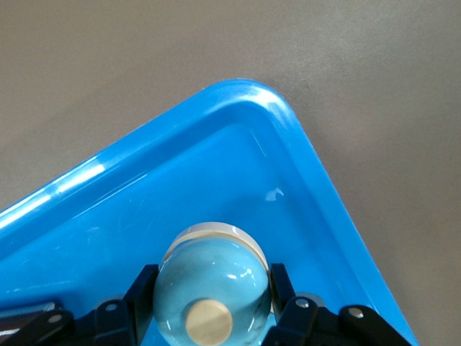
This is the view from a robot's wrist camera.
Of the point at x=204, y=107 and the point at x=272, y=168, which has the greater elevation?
The point at x=204, y=107.

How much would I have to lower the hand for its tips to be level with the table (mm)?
39 mm.

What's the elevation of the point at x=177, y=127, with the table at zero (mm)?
33 mm.

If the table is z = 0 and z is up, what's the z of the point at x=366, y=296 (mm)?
29 mm.

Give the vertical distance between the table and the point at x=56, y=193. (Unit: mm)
34 mm.

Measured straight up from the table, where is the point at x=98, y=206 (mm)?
0 mm.

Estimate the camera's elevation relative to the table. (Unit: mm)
195 mm.

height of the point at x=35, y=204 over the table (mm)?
34 mm.

